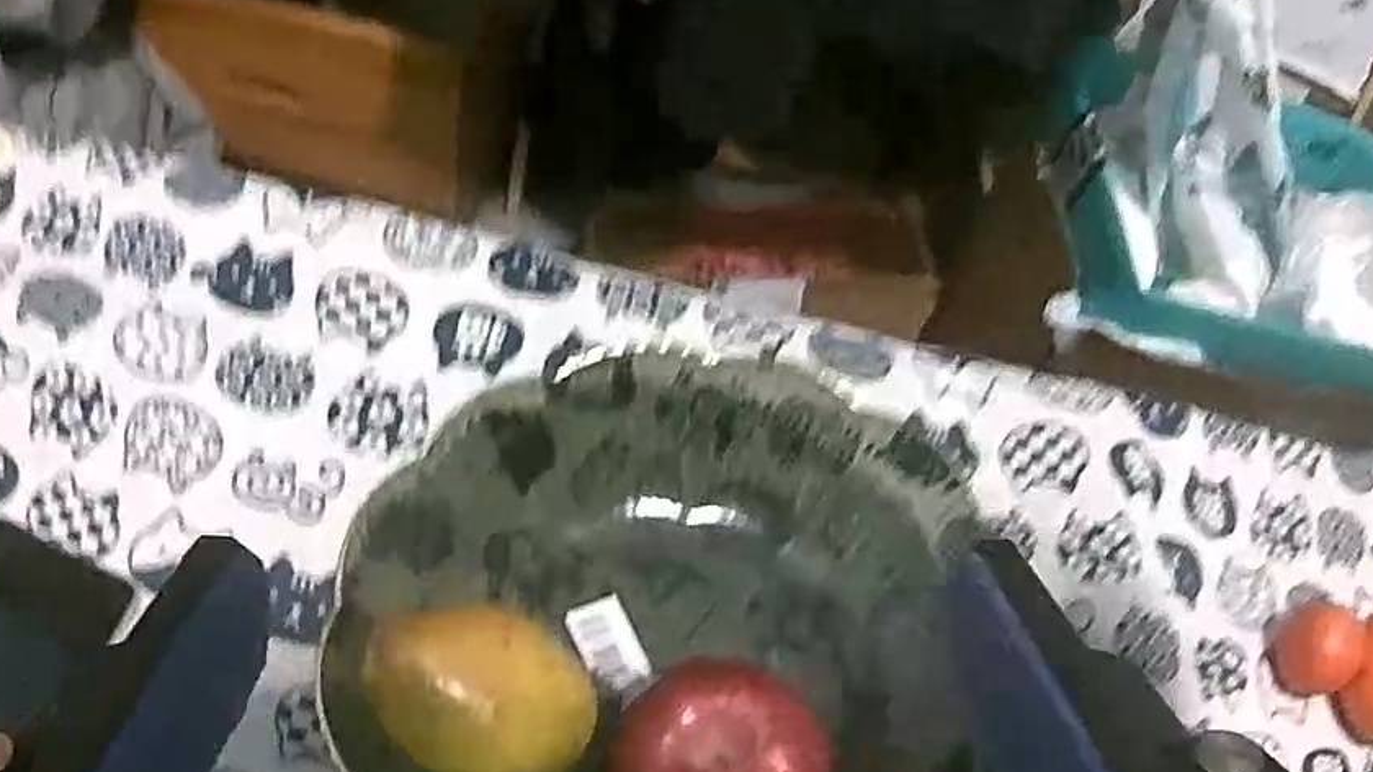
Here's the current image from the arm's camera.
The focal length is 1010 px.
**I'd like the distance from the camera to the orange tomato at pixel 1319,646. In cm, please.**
33.6

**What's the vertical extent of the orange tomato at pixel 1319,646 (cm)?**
3.3

